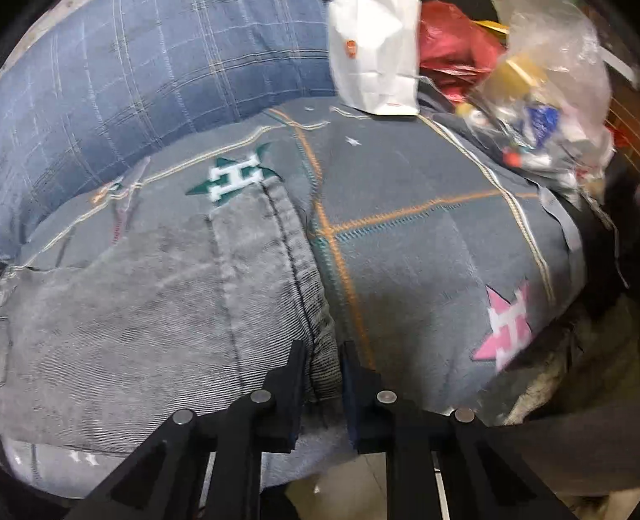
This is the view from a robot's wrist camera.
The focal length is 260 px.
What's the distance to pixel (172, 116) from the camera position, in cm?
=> about 34.1 cm
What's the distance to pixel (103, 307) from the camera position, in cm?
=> about 15.1 cm
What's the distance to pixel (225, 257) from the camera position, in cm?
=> about 17.3 cm
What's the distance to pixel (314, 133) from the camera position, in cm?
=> about 26.7 cm
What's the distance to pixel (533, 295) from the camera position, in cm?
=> about 15.2 cm
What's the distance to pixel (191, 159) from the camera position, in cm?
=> about 26.7 cm
